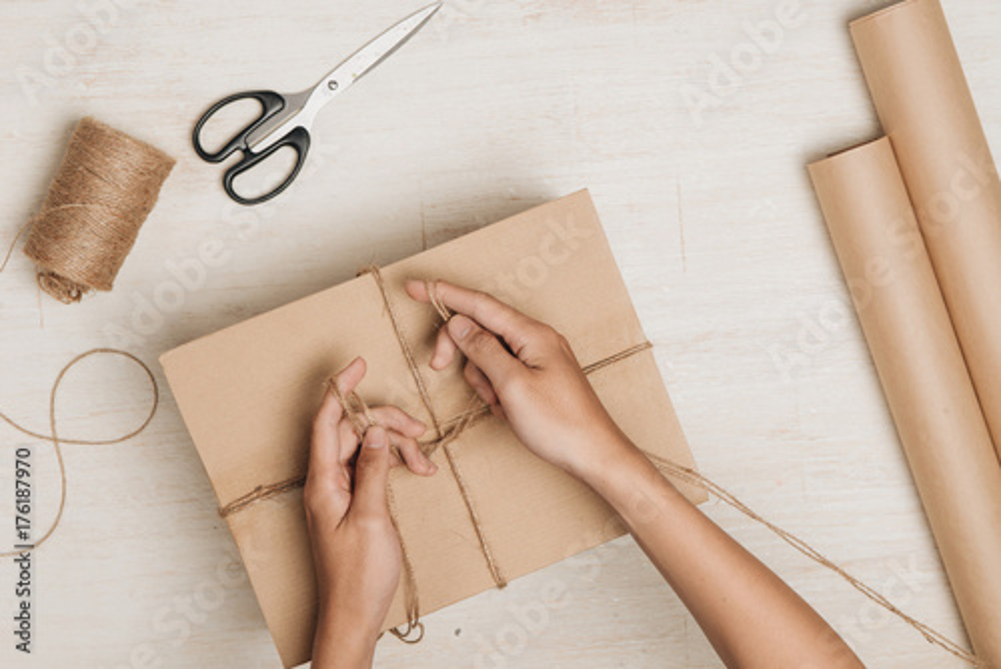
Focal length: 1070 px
The twine spool at 95,211 has a width of 2.4 in.
In this image, the depth of the twine spool at 95,211 is roughly 26.6 in.
At full length, the twine spool at 95,211 measures close to 4.4 in.
